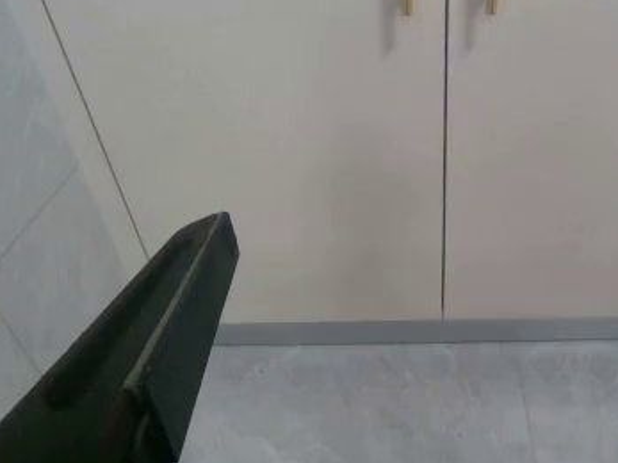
**camera to the cabinet fronts at pixel (447, 105) distance pls
A) 0.641 m
B) 1.178 m**
A)

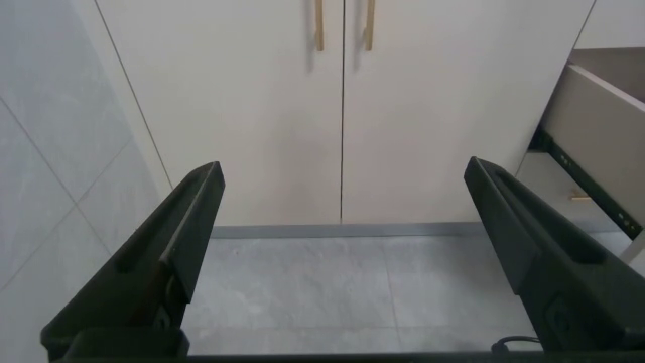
**camera to the double cabinet doors at pixel (342, 62) distance pls
A) 0.592 m
B) 1.955 m
C) 1.313 m
D) 0.881 m**
A)

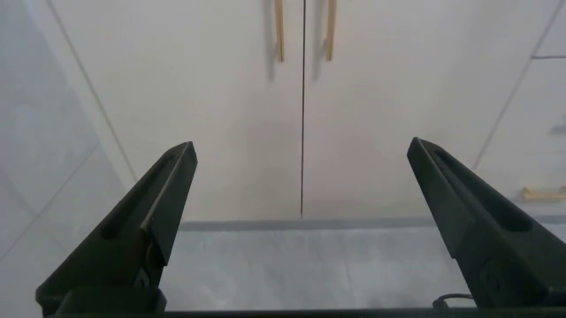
**camera to the double cabinet doors at pixel (303, 105) distance pls
A) 0.325 m
B) 0.186 m
C) 0.570 m
D) 0.106 m**
C)

